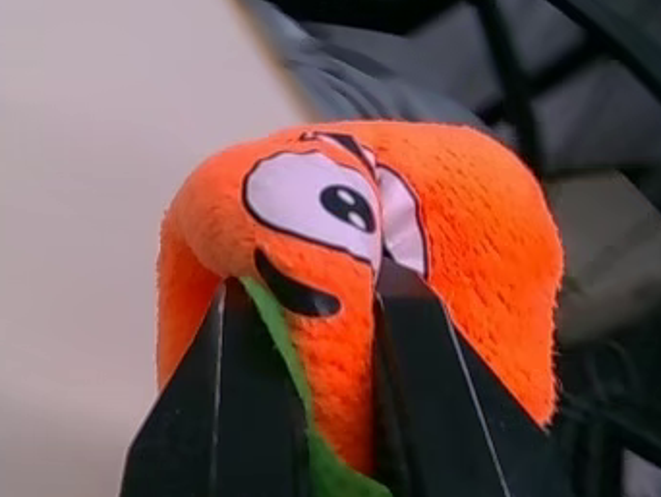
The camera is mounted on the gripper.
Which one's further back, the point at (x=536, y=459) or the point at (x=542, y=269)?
the point at (x=542, y=269)
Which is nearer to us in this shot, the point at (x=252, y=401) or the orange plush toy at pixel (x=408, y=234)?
the point at (x=252, y=401)
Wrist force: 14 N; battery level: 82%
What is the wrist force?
14 N
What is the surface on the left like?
Pale, smooth and plain
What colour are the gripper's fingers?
Black
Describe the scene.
A dark two-fingered gripper is pinching a fuzzy orange plush with a cartoon face and a strip of green. Behind it is a pale, smooth surface on the left. The upper right is blurry, with dark bars and grey shapes.
